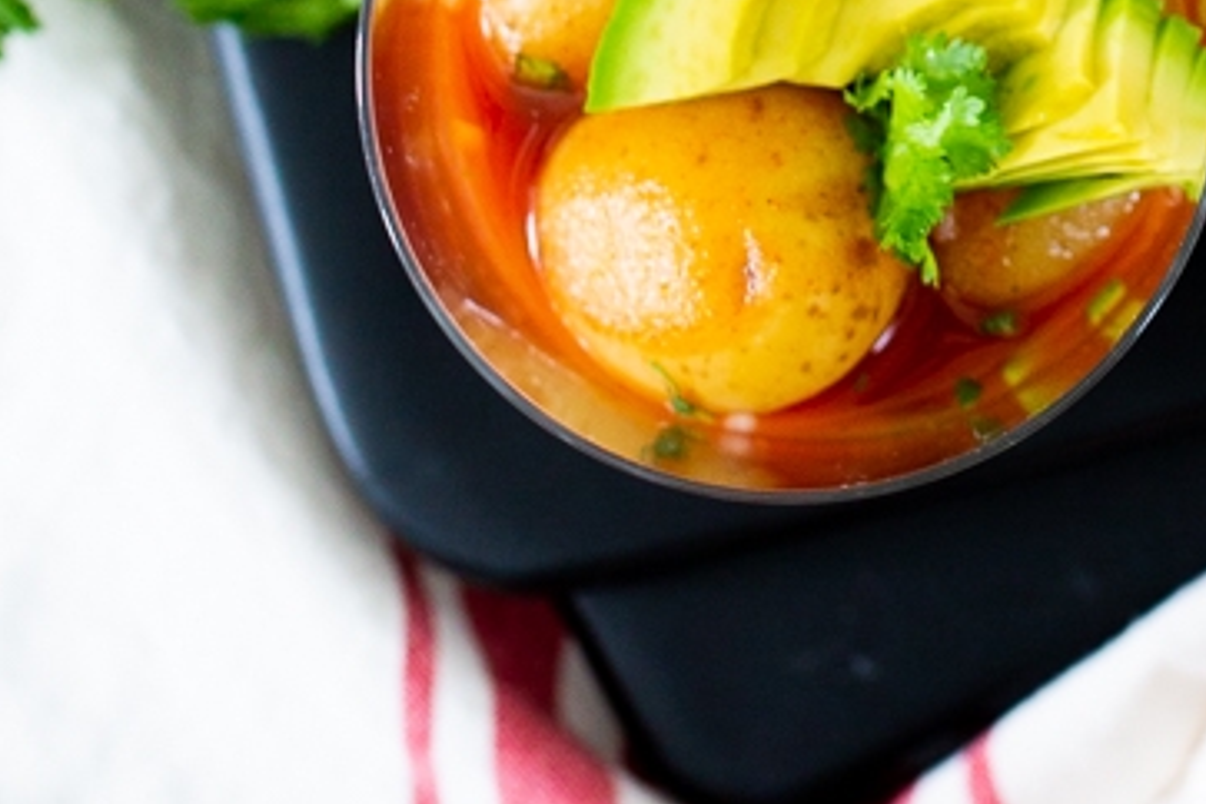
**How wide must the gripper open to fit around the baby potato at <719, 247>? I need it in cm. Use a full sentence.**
The real width of the baby potato at <719, 247> is roughly 3.1 centimetres.

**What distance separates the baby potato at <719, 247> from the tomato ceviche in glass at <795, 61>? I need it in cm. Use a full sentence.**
The baby potato at <719, 247> and the tomato ceviche in glass at <795, 61> sit about 1.9 centimetres from each other.

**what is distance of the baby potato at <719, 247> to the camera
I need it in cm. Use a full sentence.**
The distance between the lens and the baby potato at <719, 247> is 44.1 centimetres.

